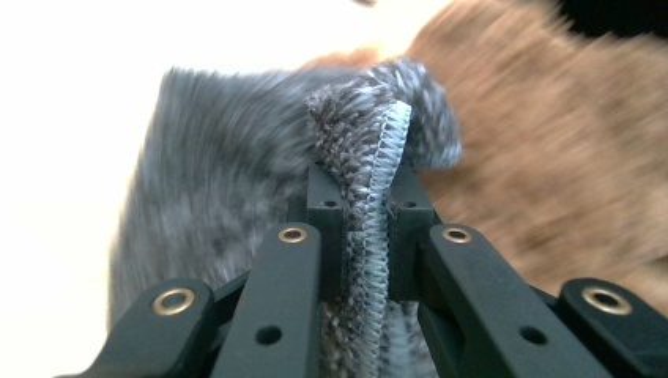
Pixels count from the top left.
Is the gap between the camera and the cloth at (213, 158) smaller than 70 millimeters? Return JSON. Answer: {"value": false}
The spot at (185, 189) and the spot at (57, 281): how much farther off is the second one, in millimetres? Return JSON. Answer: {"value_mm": 32}
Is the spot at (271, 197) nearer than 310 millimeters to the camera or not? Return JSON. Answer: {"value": true}
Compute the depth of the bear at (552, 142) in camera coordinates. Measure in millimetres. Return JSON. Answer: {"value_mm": 141}
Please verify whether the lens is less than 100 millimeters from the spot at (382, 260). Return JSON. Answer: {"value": true}
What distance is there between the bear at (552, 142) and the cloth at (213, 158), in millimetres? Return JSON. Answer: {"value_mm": 139}
